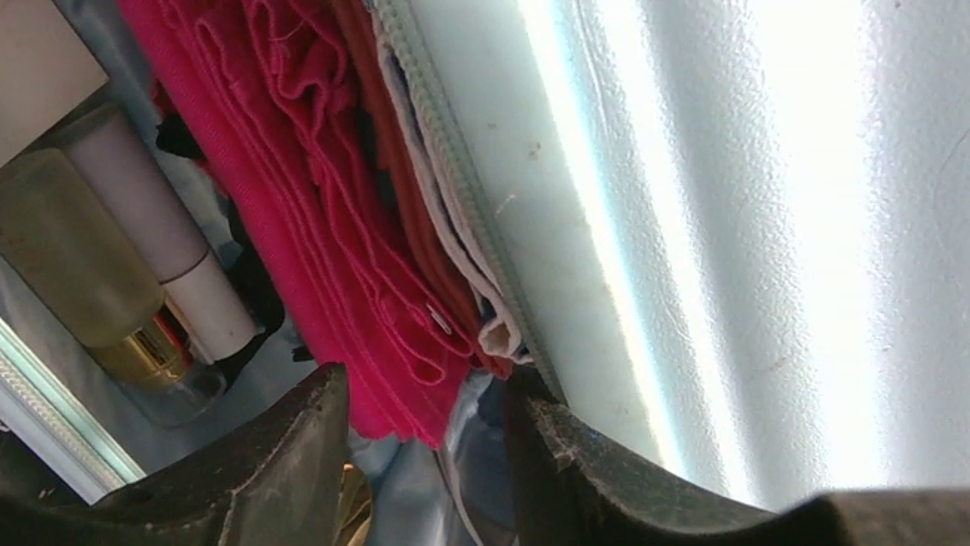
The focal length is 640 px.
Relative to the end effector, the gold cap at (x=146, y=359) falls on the left.
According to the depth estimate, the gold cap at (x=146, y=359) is 10.1 in from the camera.
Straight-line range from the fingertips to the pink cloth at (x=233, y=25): 5.7 in.
